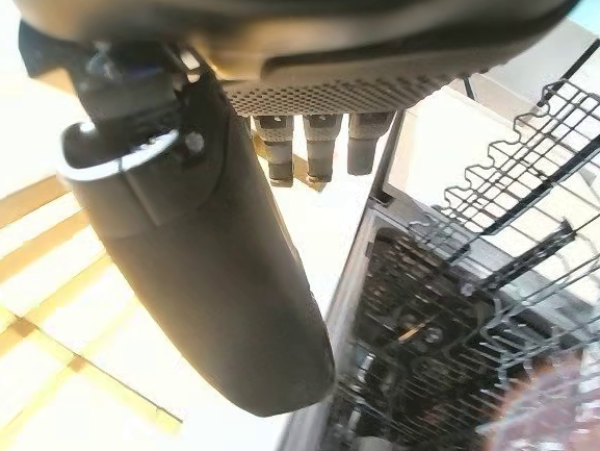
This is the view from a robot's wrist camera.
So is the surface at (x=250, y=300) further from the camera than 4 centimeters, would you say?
Yes
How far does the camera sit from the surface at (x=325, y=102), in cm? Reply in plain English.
The distance between the lens and the surface at (x=325, y=102) is 7.5 centimeters.
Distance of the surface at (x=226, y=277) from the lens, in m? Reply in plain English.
The camera is separated from the surface at (x=226, y=277) by 0.069 meters.
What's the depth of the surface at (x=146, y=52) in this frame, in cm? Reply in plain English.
In camera coordinates, the surface at (x=146, y=52) has a depth of 4.8 centimeters.
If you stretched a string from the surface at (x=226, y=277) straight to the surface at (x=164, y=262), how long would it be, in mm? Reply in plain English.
The segment joining the surface at (x=226, y=277) and the surface at (x=164, y=262) has a length of 13 millimeters.
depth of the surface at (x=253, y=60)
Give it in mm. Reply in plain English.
From where the picture was taken, the surface at (x=253, y=60) is about 54 millimeters away.
